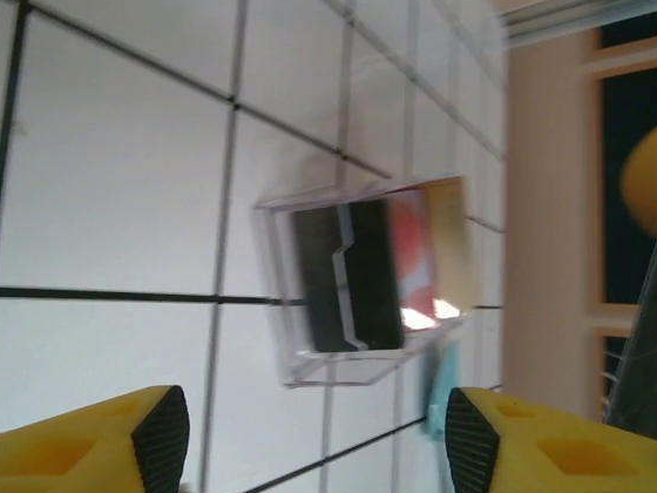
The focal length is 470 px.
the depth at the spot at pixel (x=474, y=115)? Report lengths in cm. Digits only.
54.8
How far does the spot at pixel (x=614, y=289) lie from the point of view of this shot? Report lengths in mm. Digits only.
610
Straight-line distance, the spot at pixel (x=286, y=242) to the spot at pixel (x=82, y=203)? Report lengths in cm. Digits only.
12.0
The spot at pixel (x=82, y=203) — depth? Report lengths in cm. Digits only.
17.1
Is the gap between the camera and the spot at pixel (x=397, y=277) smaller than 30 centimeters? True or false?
True.
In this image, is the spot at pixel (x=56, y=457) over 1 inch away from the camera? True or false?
True.
